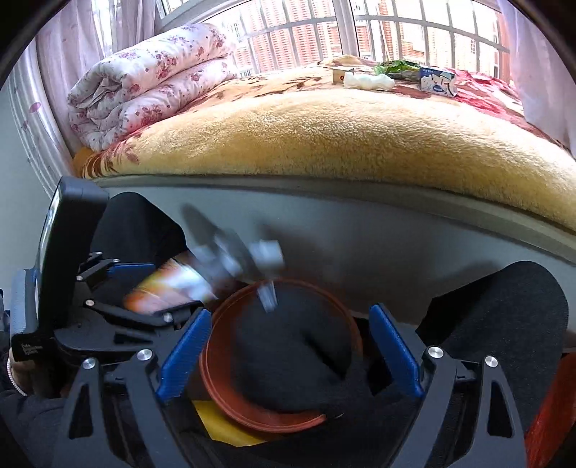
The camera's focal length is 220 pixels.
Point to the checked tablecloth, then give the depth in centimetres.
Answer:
I can't find the checked tablecloth in this picture.
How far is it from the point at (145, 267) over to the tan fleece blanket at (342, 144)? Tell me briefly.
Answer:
Roughly 22.0 cm.
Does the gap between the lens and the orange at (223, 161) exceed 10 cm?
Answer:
This image doesn't seem to have an orange in it.
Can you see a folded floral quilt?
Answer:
yep
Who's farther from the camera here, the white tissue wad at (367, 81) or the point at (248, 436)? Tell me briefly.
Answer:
The farther one is the white tissue wad at (367, 81).
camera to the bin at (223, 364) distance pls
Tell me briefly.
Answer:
31.9 cm, roughly.
